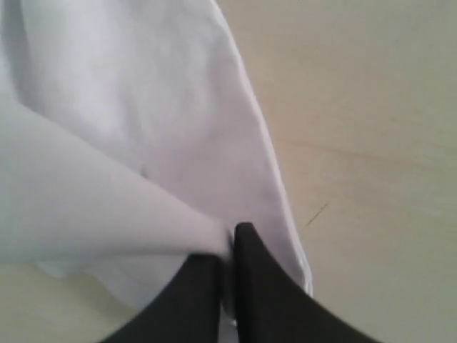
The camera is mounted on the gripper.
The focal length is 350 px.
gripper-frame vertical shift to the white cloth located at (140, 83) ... up by 5 centimetres
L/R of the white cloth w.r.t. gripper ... left
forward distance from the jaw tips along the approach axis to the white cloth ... 5 centimetres
